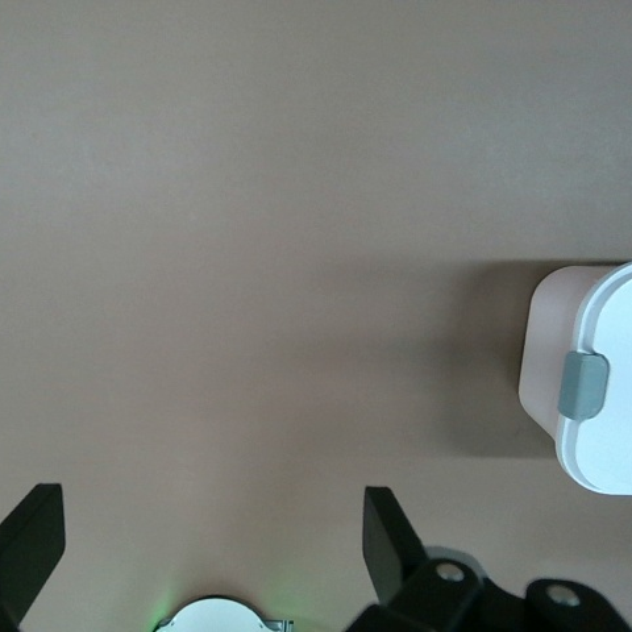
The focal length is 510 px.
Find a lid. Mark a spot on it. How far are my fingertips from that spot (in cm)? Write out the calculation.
Where the fingertips would meet: at (213, 514), depth ≈ 16.4 cm
Lid: at (611, 394), depth ≈ 47.6 cm
Ahead = object depth − fingertip depth = 47.6 − 16.4 = 31.2 cm
Right of the fingertips ≈ 35.5 cm
Down from the fingertips ≈ 0.6 cm
Distance = √(ahead² + right² + down²) = √(31.2² + 35.5² + 0.6²) = 47.3 cm
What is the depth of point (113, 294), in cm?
61.1
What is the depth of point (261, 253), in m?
0.598
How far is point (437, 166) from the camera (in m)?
0.574
